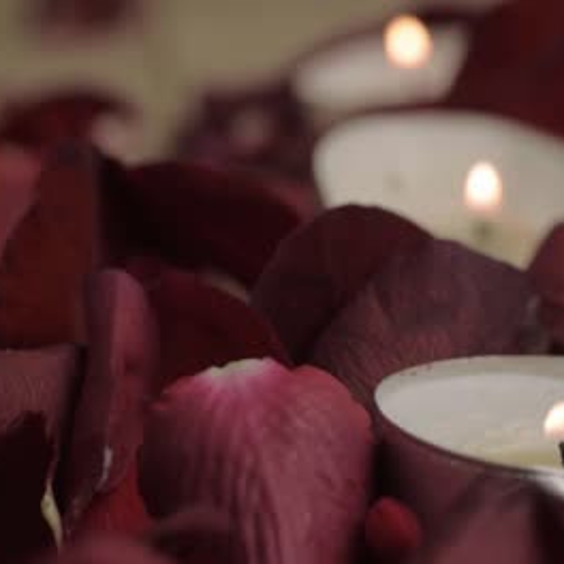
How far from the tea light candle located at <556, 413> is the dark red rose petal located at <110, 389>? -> 4.0 cm
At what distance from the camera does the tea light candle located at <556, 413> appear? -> 24.0 cm
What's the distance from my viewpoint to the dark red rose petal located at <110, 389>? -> 23.5 cm
